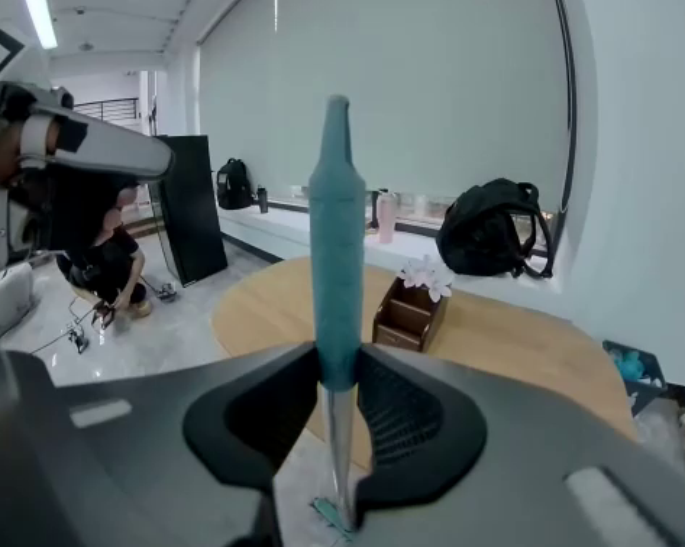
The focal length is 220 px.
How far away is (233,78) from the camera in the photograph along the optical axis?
1420mm

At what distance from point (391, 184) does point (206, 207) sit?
4.190 feet

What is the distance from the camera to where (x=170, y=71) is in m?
1.89

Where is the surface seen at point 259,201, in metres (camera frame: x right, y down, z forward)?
(-0.681, -0.576, 1.659)

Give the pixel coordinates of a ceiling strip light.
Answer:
(41, 13)

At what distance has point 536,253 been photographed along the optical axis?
2.644ft

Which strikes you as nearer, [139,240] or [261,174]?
[261,174]

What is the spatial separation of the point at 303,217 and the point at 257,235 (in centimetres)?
47.1

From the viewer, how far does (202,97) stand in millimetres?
1866

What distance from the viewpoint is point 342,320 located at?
3.89 inches

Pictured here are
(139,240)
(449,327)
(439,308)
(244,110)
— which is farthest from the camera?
(139,240)

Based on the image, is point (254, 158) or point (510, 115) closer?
point (510, 115)

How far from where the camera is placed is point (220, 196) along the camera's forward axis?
184.8cm

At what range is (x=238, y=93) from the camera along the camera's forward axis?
4.785 ft

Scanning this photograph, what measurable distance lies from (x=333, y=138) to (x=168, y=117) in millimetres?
4250

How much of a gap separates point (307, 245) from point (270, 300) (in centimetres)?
83.0

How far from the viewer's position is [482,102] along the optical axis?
635mm

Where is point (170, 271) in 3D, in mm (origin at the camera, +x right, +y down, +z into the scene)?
(-1429, 23, 1552)
